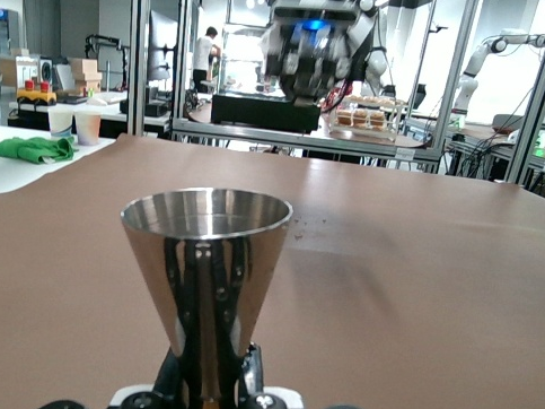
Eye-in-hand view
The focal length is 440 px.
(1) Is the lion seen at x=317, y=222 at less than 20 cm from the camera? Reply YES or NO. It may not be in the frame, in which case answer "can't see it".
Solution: can't see it
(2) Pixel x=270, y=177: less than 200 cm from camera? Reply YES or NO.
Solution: YES
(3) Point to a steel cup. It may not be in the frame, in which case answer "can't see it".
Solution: x=205, y=271
